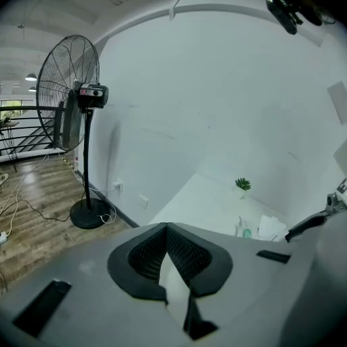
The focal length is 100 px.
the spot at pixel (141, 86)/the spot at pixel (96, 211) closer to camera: The spot at pixel (141, 86)
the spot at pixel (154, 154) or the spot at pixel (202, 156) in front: The spot at pixel (202, 156)
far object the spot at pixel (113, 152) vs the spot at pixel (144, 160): The spot at pixel (113, 152)
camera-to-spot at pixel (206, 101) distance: 46.6 cm
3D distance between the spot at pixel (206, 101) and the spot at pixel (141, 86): 47.4 cm
